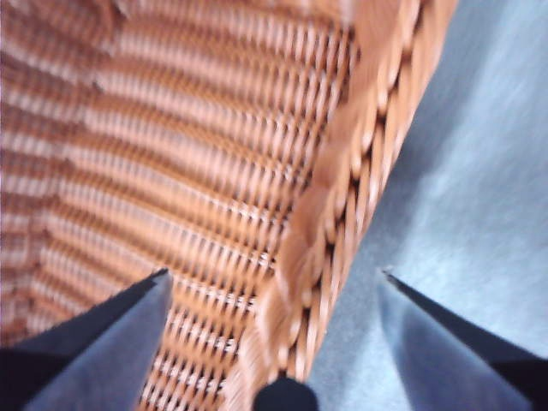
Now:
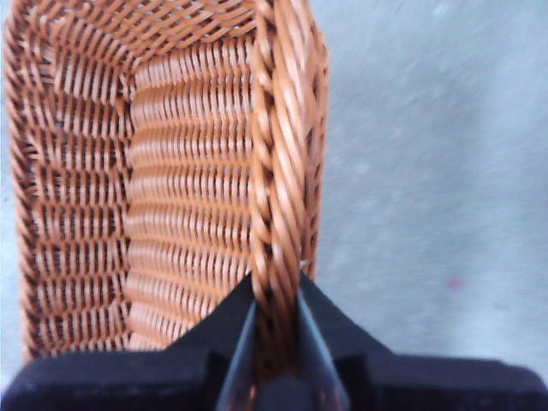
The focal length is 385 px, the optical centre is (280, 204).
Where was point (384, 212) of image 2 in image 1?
[486, 282]
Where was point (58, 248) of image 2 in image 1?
out of view
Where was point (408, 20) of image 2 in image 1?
out of view
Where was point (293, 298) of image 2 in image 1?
on the gripper
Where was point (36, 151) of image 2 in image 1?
out of view
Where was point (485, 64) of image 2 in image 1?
out of view
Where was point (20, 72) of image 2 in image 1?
out of view
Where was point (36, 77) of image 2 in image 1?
out of view
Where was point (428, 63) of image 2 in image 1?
out of view
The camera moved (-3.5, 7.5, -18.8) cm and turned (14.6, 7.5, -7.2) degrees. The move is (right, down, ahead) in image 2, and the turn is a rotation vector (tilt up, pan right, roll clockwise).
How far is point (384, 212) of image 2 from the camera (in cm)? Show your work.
Match in image 1: (486, 282)
Lens distortion: small
Corrected for the turn = (486, 282) rotated by (-14.6, -7.5, 7.2) degrees = (423, 408)
Disparity in y = 408 - 212 = 196 px
Pixels from centre = 408 - 204 = 204 px
Depth = (focal length * move down - pixels from centre * move ahead) / disparity = (385 * 7.5 - 204 * (-18.8)) / 196 = (2887.5 - (-3835.2)) / 196 = 6722.7 / 196 = 34.3 cm
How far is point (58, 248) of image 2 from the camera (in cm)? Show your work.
Match in image 1: out of view, so can't triangulate
Depth ~ 23.4 cm
